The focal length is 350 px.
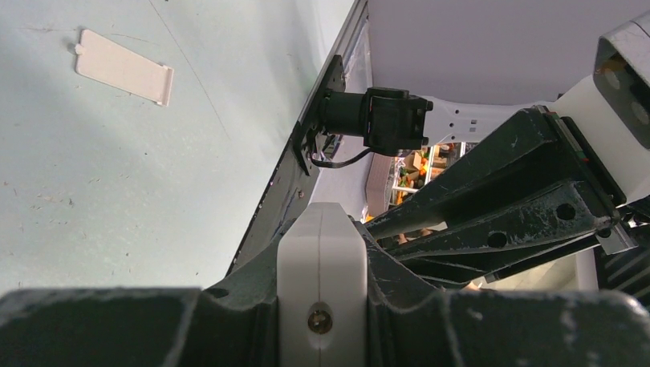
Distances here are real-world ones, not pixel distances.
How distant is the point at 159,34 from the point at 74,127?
84 millimetres

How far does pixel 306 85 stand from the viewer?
1.528ft

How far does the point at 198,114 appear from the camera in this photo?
0.273 m

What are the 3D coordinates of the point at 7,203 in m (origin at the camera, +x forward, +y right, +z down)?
(0.159, -0.145, 0.009)

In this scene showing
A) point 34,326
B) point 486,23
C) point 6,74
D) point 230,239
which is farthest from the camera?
point 486,23

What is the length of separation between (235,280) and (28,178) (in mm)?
148

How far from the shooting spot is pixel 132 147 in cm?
21.8

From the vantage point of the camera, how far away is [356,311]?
2.79 inches

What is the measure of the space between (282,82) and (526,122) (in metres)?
0.290

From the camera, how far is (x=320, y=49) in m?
0.497

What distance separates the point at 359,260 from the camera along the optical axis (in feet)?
0.236

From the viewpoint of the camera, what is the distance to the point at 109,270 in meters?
0.215

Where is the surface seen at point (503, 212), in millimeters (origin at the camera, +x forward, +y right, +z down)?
(170, 89, 15)

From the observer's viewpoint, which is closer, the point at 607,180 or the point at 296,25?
the point at 607,180

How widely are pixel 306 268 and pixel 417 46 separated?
0.746 metres

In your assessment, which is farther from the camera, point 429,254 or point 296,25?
point 296,25

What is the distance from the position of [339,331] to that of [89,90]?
192 millimetres

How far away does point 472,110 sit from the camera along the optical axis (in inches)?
17.90

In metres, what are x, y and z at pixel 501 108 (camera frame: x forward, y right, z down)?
(0.468, 0.243, -0.103)

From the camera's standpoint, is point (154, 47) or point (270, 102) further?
point (270, 102)

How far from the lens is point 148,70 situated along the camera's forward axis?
0.220m

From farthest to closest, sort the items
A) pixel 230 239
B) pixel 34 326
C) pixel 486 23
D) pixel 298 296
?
pixel 486 23 → pixel 230 239 → pixel 298 296 → pixel 34 326

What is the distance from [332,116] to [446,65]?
38.2cm
